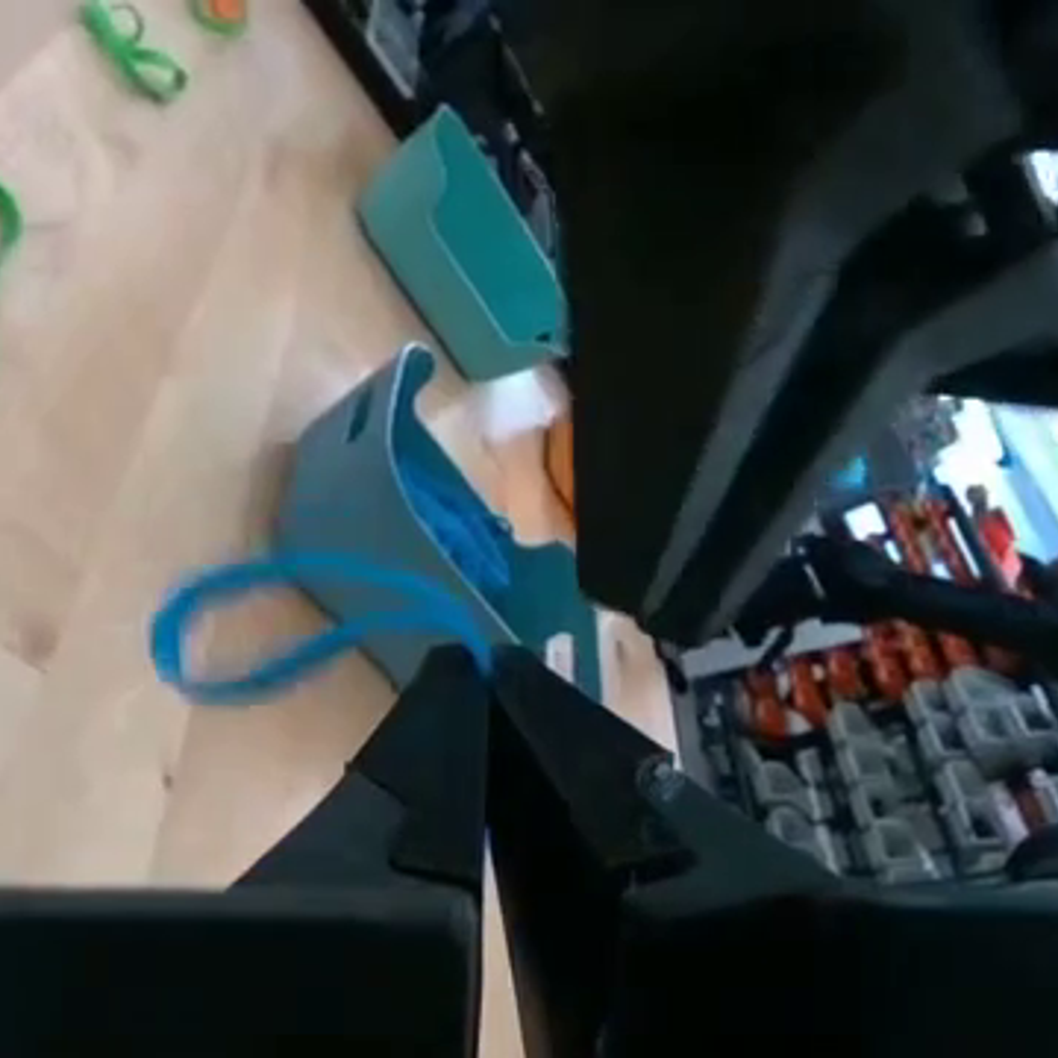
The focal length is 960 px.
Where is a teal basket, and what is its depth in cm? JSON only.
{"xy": [439, 189], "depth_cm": 51.2}
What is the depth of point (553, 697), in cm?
9.0
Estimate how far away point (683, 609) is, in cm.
13.8
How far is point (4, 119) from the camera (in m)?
0.306
